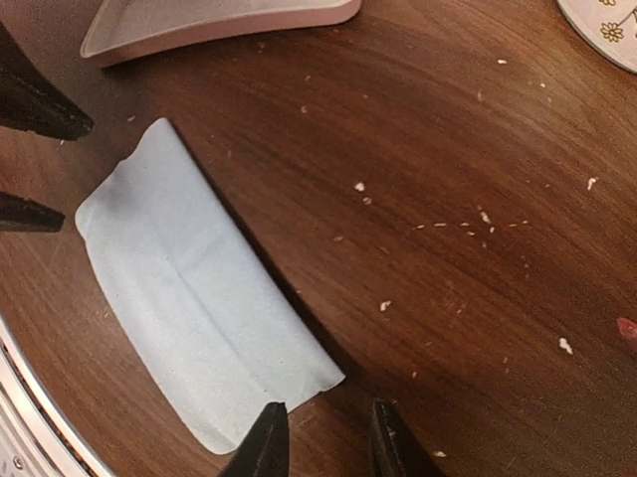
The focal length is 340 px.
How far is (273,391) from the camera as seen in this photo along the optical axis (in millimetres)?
117

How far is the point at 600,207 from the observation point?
0.358 ft

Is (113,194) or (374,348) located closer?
(374,348)

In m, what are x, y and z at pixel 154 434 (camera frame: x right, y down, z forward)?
(-0.076, 0.089, 0.121)

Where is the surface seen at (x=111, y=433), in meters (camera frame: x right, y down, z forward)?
(-0.104, 0.097, 0.124)

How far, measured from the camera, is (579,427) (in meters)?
0.097

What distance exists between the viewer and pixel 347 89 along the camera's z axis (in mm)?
132

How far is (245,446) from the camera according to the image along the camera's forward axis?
0.066m

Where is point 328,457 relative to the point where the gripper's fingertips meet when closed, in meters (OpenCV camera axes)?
(0.000, 0.031, 0.019)

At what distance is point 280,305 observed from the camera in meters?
0.121

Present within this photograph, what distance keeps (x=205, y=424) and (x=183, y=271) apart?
6.5 centimetres

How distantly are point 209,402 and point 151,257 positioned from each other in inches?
2.57

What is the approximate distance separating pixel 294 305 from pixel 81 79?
193mm

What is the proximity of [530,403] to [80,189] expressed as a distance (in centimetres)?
23.1

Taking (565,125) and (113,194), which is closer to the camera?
(565,125)

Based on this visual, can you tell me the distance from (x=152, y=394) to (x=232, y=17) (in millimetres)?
173

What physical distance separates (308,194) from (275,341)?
0.056m

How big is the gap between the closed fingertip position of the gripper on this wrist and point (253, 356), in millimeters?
40

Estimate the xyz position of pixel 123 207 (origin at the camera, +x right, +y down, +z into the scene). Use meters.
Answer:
(-0.093, -0.013, 0.138)

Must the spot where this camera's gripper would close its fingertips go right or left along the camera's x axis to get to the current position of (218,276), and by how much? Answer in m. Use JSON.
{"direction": "left", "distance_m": 0.042}

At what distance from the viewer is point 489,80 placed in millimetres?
124

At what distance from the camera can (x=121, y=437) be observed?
12.3 centimetres

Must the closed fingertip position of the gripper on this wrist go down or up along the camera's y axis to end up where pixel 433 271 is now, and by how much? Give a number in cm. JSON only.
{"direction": "up", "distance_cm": 4.2}

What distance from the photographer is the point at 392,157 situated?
125 millimetres
